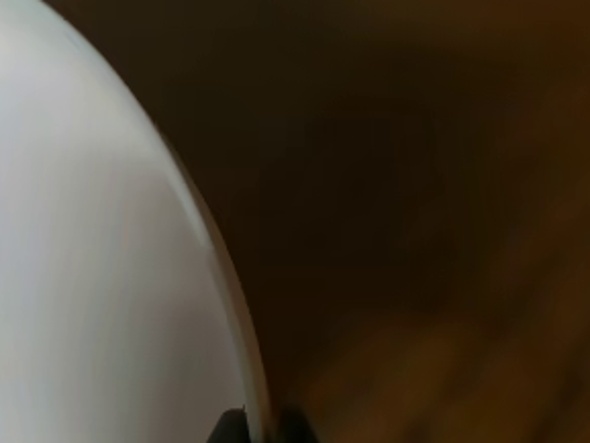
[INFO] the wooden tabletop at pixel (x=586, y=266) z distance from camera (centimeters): 19.3
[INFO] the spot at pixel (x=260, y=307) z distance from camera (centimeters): 21.3
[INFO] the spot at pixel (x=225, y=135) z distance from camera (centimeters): 23.3
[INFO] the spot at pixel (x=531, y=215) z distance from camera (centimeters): 20.0
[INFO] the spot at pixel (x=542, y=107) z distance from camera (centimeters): 20.8
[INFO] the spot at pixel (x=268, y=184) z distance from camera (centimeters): 22.3
